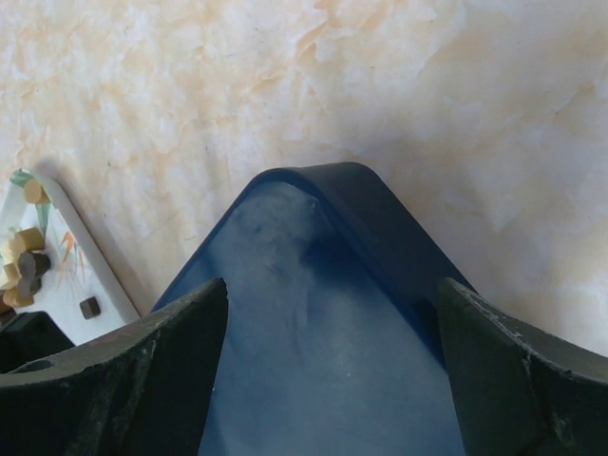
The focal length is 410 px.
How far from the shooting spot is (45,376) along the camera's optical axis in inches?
2.68

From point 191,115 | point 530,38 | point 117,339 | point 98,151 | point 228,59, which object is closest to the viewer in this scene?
point 117,339

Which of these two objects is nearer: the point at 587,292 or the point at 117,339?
the point at 117,339

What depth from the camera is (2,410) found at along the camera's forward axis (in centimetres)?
5.3

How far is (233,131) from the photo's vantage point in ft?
0.842

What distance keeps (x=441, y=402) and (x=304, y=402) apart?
0.204 ft

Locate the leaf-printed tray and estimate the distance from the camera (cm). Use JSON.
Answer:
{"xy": [83, 249], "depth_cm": 35.5}

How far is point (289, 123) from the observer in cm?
23.1

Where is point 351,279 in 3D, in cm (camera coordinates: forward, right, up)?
(15.0, 1.8, -1.9)

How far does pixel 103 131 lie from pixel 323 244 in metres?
0.258

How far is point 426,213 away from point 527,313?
65mm

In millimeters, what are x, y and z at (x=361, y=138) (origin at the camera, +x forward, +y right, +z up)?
(207, 29, 45)

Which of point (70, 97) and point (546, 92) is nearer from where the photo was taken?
point (546, 92)

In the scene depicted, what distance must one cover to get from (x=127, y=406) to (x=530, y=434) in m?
0.077

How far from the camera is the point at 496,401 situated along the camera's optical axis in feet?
0.294

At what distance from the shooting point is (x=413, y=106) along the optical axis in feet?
0.616

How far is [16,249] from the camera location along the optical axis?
432mm

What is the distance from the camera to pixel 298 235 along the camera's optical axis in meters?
0.161
